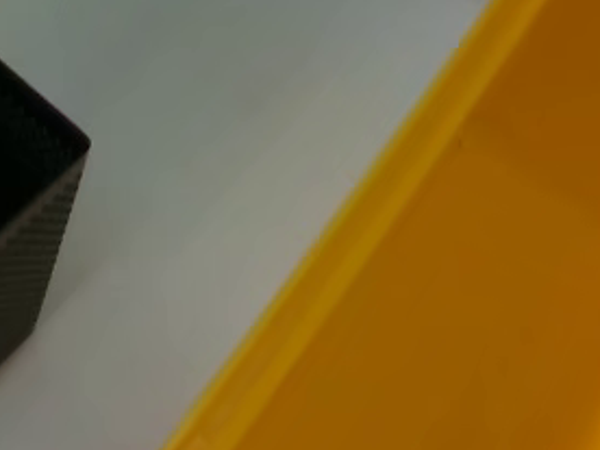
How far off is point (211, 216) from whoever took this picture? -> 36.8 centimeters from the camera.
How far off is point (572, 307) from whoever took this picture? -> 38.7 centimeters from the camera.
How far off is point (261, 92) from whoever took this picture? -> 38.9 centimeters from the camera.
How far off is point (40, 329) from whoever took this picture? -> 34.0 centimeters from the camera.
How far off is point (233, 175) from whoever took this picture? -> 37.5 centimeters from the camera.
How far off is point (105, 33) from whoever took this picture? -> 38.2 centimeters from the camera.
